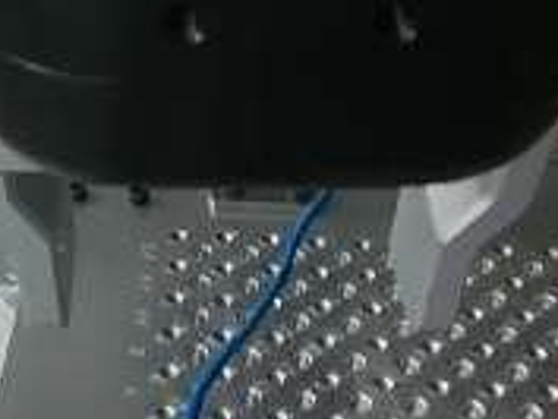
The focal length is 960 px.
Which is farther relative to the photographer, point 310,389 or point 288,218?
point 288,218

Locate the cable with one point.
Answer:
(231, 354)

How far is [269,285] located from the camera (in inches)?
15.55

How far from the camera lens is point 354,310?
0.389m

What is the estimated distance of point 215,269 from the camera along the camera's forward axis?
40.1 cm

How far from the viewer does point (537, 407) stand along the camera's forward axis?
1.174 feet

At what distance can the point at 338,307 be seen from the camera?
15.35 inches

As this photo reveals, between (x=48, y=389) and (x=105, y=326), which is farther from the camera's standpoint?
(x=105, y=326)

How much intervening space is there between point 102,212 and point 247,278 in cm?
7.6

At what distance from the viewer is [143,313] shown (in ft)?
1.237

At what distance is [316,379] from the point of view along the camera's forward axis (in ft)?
1.174

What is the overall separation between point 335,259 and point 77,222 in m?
0.115

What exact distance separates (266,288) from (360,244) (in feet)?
0.179

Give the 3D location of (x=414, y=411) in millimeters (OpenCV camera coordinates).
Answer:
(49, 74, 356)

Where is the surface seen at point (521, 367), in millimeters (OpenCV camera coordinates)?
(91, 60, 374)

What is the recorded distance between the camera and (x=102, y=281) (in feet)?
1.275

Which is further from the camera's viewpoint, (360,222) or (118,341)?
(360,222)

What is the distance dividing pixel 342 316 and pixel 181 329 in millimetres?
65
